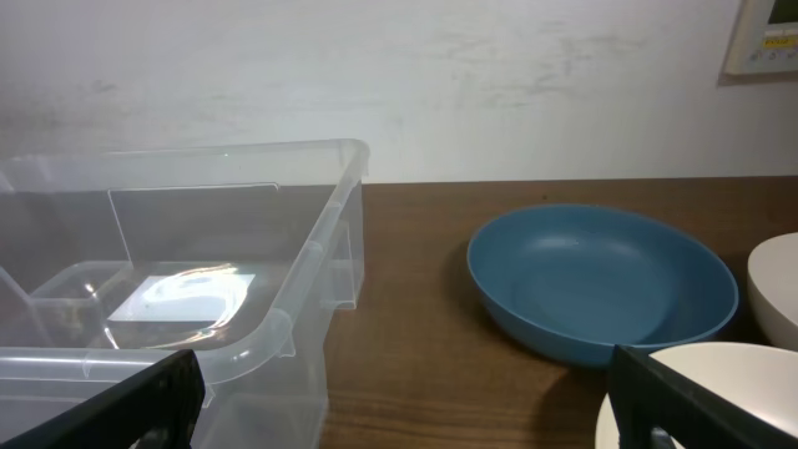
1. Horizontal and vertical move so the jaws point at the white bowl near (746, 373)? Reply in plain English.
Just 21.0 centimetres right and 11.1 centimetres down.
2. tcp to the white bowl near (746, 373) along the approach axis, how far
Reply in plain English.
11.1 centimetres.
